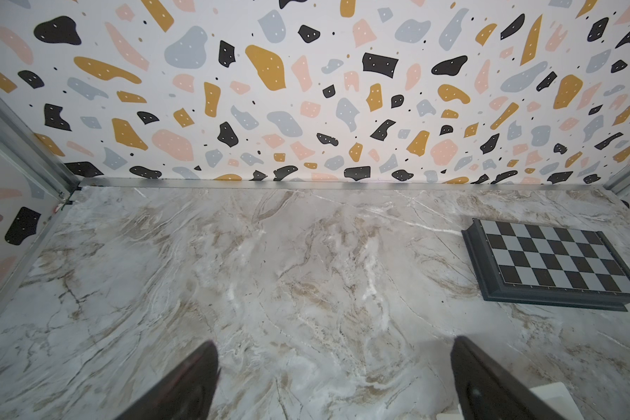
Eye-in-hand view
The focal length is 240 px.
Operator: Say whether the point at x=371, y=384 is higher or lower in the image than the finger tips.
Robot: In the image, the point at x=371, y=384 appears lower than the finger tips.
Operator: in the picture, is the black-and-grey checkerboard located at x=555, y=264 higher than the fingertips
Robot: Yes.
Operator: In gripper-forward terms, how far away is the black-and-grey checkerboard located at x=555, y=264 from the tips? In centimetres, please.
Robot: About 23.8 centimetres.
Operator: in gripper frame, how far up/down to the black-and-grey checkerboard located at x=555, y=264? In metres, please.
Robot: Move the gripper 0.145 metres down.
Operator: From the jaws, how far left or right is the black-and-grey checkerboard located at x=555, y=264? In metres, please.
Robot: 0.351 metres right, roughly.
